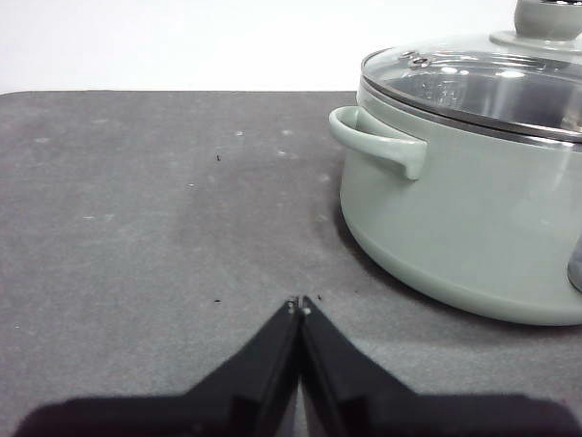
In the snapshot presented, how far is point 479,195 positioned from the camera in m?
0.241

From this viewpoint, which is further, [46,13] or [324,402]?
[46,13]

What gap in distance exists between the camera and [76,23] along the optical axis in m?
0.670

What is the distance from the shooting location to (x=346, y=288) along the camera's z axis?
319 mm

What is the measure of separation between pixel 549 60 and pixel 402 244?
0.495ft

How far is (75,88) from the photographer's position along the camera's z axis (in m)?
0.719

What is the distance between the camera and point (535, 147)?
0.719 ft

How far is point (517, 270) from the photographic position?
25.0 centimetres

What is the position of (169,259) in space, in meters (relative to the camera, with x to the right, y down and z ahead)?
(-0.094, 0.032, 0.341)

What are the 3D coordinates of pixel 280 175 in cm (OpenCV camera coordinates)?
(-1.1, -4.7, 47.6)

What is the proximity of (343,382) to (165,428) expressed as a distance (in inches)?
1.53

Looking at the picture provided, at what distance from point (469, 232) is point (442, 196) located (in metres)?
0.026

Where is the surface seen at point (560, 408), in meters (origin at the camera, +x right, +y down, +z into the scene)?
(0.035, 0.024, 0.056)

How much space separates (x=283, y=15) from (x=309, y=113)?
179 millimetres

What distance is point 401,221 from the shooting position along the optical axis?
0.926 feet

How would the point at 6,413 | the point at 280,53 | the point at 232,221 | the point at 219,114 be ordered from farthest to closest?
the point at 280,53
the point at 219,114
the point at 232,221
the point at 6,413

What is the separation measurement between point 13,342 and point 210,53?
572 millimetres

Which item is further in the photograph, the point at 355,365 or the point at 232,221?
the point at 232,221

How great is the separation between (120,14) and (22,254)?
1.561ft

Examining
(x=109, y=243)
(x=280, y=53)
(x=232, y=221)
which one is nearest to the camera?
(x=109, y=243)

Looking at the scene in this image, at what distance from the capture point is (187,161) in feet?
1.629

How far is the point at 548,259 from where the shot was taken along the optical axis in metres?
0.242

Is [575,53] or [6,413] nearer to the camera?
[6,413]
